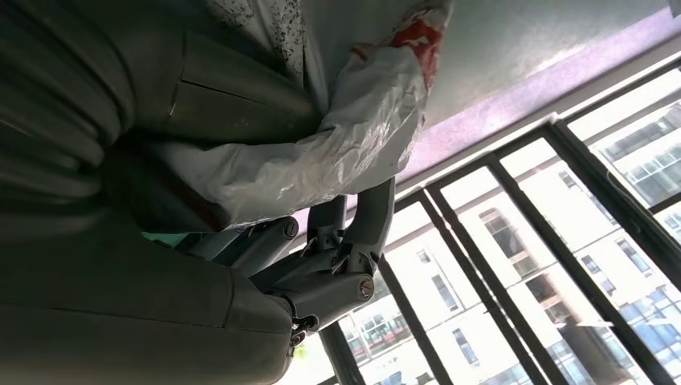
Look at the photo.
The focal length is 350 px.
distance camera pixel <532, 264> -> It's 2.82m away.
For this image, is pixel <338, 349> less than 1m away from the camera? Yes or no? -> no
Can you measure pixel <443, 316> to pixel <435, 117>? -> Estimated: 2.46m.
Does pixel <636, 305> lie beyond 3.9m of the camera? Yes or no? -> no
